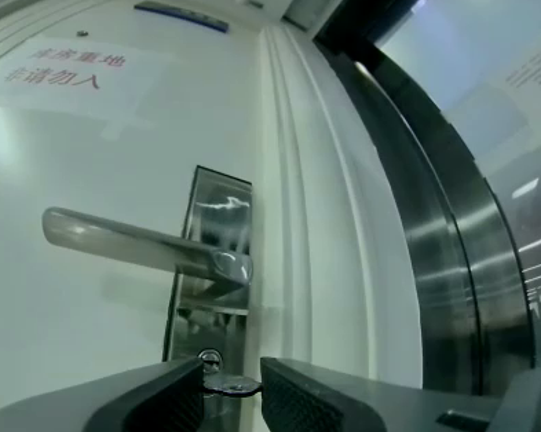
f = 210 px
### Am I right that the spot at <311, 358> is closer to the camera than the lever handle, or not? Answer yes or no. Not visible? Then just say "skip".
no

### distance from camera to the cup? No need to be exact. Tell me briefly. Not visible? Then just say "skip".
skip

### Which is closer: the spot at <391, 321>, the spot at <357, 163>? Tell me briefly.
The nearer one is the spot at <391, 321>.

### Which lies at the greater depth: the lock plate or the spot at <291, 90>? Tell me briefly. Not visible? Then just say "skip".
The more distant is the spot at <291, 90>.

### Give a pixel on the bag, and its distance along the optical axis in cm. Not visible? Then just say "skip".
skip

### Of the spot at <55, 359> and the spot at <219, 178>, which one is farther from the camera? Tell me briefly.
My answer is the spot at <219, 178>.

